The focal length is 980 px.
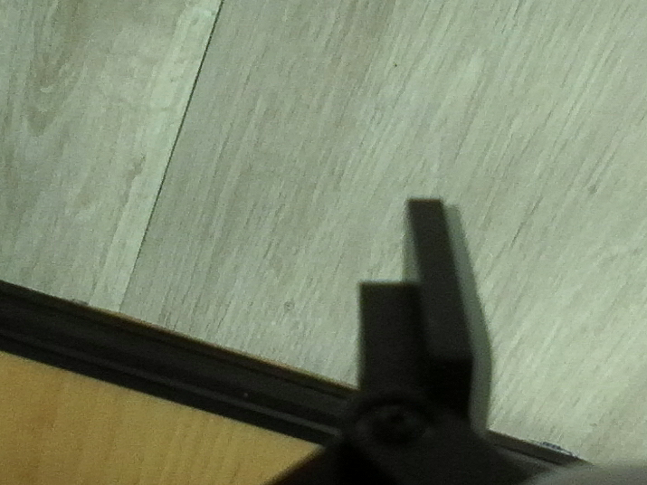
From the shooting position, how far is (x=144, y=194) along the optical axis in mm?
385

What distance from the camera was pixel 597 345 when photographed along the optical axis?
421mm

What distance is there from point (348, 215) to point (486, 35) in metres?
0.089

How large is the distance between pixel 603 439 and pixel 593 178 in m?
0.138

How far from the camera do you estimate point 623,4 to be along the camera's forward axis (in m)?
0.342

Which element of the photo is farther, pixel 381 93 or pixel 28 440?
pixel 28 440

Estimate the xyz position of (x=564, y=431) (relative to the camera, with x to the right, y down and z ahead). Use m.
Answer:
(0.111, 0.087, 0.447)

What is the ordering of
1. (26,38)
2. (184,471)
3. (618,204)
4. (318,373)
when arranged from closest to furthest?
1. (26,38)
2. (618,204)
3. (318,373)
4. (184,471)

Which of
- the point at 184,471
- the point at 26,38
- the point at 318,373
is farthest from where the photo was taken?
the point at 184,471

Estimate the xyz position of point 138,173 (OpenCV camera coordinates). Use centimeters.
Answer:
(-7.1, -2.7, 38.0)

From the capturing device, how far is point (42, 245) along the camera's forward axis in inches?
15.67

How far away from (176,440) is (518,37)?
0.241 metres

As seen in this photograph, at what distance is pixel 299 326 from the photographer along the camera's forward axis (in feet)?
1.372

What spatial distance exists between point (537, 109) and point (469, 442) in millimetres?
277

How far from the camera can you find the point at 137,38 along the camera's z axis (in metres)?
0.351

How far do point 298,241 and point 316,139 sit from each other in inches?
1.82

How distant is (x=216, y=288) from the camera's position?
40.9 cm

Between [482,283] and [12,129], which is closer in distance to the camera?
[12,129]

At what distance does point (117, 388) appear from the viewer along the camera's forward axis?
1.441 ft

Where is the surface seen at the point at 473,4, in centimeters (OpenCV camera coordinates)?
(5.3, -8.3, 34.3)

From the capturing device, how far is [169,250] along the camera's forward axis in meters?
0.398

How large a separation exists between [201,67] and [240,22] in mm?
23

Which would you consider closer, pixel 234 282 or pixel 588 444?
pixel 234 282
